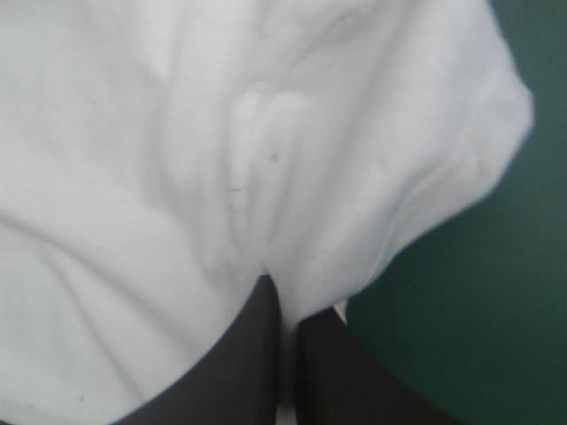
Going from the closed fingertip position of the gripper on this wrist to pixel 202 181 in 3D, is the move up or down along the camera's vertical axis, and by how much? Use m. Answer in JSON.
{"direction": "up", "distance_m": 0.036}

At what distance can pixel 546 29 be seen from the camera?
0.454 feet

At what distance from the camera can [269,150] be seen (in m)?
0.158

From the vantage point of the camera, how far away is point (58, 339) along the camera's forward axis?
21.2 centimetres

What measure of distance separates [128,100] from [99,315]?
0.099 meters

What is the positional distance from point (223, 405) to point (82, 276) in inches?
6.23

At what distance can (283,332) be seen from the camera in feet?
0.341

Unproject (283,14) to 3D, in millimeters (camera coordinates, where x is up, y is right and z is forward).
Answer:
(61, 0, 150)

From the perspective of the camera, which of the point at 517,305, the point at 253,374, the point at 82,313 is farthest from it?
the point at 82,313

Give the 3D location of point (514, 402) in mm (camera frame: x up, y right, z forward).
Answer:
(-82, 90, 172)

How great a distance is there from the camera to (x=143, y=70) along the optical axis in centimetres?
16.9

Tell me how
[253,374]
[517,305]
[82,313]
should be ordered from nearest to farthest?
[253,374]
[517,305]
[82,313]

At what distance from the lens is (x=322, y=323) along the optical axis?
0.300ft

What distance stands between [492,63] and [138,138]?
5.15 inches

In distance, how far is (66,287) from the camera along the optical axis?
203mm

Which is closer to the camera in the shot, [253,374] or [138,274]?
[253,374]

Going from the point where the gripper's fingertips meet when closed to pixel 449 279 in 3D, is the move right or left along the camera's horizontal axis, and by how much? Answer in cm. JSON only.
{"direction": "right", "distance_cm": 6.1}

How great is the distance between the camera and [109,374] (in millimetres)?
210

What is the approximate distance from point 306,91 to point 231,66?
0.096 ft

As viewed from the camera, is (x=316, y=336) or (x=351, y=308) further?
(x=351, y=308)

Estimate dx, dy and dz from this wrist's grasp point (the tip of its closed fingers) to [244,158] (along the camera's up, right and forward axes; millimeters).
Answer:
(45, -16, 41)

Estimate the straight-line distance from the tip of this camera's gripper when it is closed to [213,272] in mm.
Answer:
66

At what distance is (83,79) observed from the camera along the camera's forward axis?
17.6 cm

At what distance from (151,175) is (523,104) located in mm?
138

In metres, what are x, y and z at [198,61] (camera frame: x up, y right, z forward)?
(0.048, -0.031, 0.161)

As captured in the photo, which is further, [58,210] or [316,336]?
[58,210]

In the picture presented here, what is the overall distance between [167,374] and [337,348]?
0.469 ft
